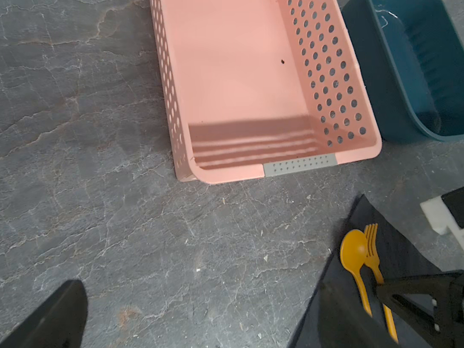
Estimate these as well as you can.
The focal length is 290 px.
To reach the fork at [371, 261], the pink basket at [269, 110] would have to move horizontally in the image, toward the right.
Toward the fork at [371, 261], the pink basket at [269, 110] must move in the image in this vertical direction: down.
